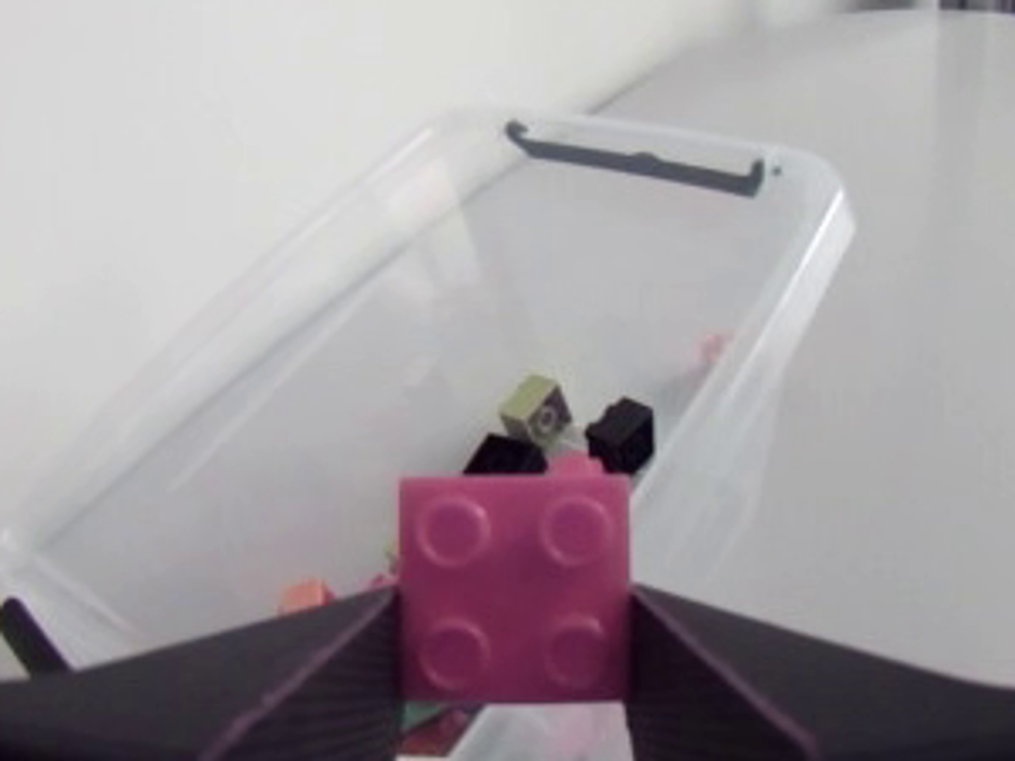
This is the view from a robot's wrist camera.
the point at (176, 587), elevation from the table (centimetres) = 11.2
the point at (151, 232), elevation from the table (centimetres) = 12.7
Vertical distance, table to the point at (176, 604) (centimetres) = 10.7
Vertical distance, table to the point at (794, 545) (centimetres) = 0.0
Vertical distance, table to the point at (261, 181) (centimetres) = 11.0
